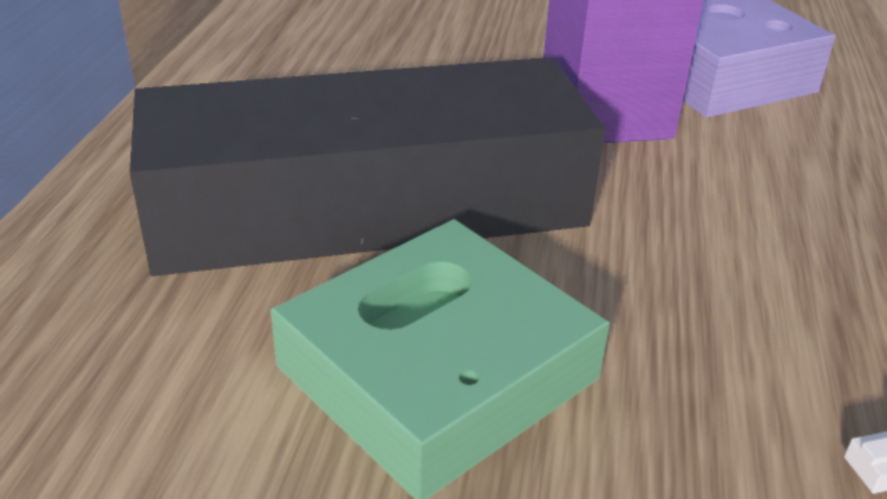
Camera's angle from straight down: 53 degrees
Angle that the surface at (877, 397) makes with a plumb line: 90 degrees
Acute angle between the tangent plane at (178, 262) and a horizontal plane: 90 degrees
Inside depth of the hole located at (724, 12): 0.4 cm
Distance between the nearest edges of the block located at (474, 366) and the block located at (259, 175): 1.6 cm
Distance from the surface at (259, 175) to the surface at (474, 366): 9.2 cm
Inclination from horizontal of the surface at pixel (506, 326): 0 degrees
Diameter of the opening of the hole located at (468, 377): 0.5 cm
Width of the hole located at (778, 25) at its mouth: 1.1 cm
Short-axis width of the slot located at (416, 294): 1.7 cm
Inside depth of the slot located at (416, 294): 1.1 cm
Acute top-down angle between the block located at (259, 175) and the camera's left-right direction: 13 degrees
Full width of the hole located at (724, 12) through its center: 1.7 cm
